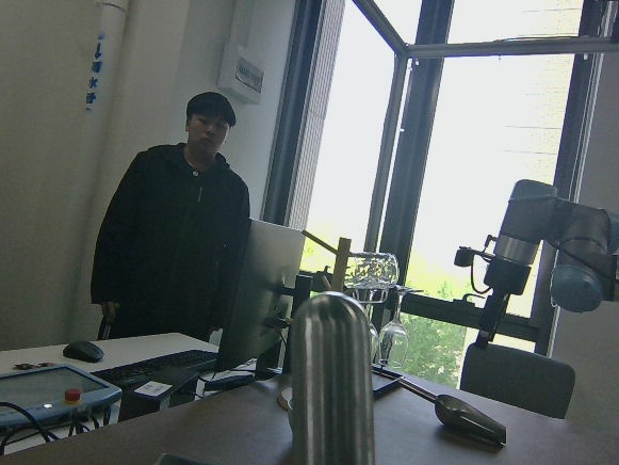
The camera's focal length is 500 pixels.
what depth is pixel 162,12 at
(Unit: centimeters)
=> 240.0 centimeters
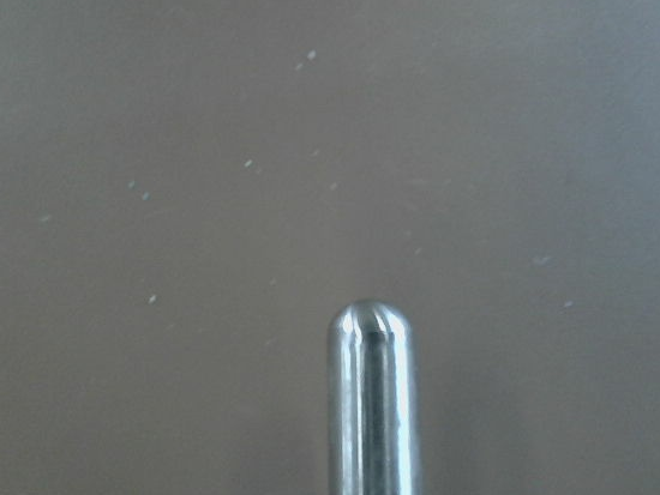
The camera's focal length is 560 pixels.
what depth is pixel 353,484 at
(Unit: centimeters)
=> 13.5 centimeters
